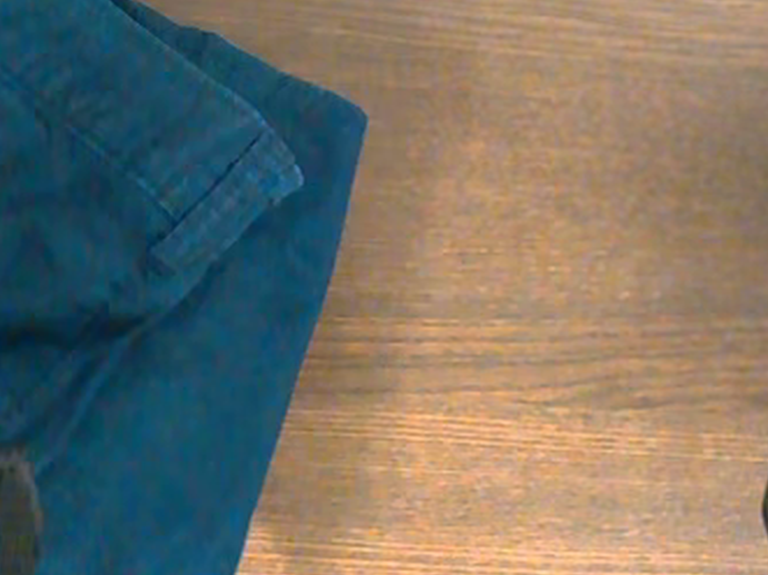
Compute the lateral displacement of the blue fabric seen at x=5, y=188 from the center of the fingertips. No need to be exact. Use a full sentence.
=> To line the gripper up with the blue fabric, it needs to move 11 cm to the left.
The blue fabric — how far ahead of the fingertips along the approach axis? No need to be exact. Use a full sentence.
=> The gripper's remaining advance to be level with the blue fabric is 12 cm.
